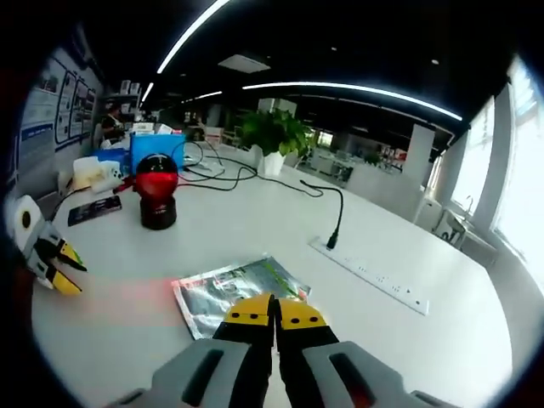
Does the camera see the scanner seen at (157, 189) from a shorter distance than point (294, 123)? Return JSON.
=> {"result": true}
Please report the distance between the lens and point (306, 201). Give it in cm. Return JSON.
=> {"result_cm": 61.8}
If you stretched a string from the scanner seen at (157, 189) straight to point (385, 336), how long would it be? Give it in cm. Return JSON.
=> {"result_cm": 43.7}
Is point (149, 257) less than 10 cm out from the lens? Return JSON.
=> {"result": false}
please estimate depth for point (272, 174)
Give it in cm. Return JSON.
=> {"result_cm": 84.3}
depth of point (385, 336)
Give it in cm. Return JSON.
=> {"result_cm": 17.8}
